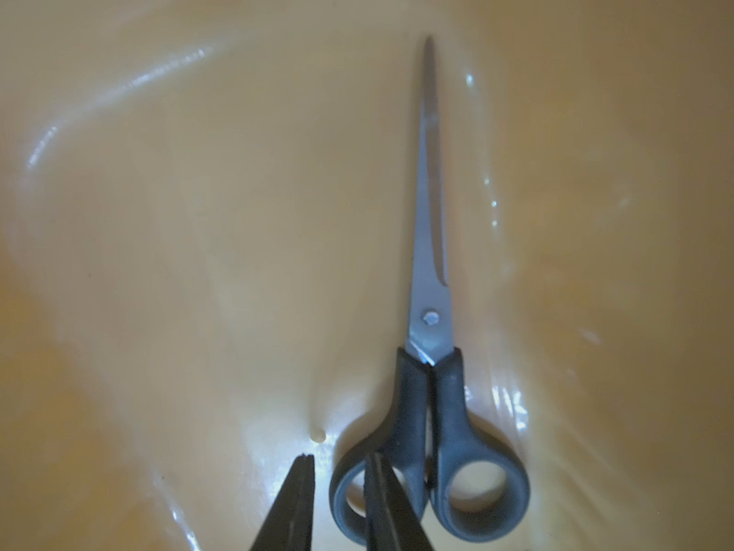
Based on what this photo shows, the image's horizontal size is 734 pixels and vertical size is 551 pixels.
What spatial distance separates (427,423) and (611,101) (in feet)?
0.311

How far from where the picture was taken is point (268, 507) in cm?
11.4

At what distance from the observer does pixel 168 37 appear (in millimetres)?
78

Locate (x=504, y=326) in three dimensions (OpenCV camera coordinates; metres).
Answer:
(0.040, 0.014, 0.094)

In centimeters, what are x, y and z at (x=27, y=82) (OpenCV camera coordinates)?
(-9.2, -4.9, 7.8)

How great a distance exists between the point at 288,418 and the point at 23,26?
12.7cm

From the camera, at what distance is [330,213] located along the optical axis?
88 millimetres

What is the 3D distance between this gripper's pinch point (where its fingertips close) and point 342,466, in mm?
14

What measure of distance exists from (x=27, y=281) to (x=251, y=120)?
0.288 ft

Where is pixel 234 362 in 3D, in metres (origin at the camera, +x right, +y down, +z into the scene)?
(-0.045, 0.028, 0.100)

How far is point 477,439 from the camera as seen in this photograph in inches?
3.69

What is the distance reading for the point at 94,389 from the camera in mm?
99

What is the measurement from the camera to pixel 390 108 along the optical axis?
0.083 meters

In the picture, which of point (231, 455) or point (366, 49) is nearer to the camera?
point (366, 49)

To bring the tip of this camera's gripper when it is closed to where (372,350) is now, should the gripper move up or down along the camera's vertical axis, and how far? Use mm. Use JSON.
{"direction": "up", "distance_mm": 31}

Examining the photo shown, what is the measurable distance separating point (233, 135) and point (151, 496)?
0.128 m

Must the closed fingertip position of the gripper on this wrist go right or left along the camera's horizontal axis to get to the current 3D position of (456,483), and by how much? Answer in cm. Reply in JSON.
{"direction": "right", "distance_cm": 3.6}

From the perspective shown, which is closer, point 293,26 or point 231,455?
point 293,26

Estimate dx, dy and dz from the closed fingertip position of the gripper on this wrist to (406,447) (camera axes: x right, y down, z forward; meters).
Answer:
(0.019, -0.004, 0.003)

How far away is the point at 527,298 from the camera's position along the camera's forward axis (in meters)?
0.093

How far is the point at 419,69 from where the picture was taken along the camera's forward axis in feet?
0.269

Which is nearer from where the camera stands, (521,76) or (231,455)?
(521,76)

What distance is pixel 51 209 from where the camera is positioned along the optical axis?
8.7cm

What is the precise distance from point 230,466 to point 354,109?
12.1cm
